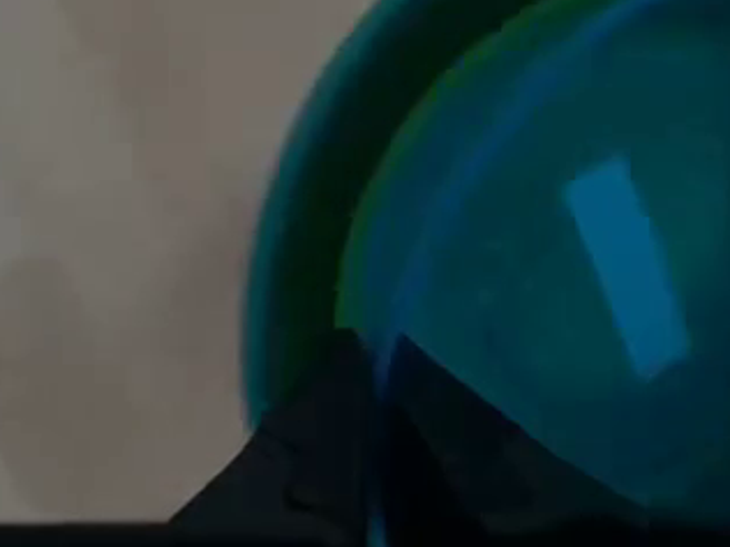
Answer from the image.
The camera sees pixel (151,365) at a depth of 22cm.
Seen from the camera, pixel (105,130) lies at a depth of 22cm.
From the viewpoint of this photo, pixel (61,49) is 21cm away.
Pixel (389,42) is at a depth of 12cm.
The camera's distance to pixel (534,238) is greater than its distance to pixel (562,476) by 8cm.
From the lens, pixel (31,12) is about 21cm away.
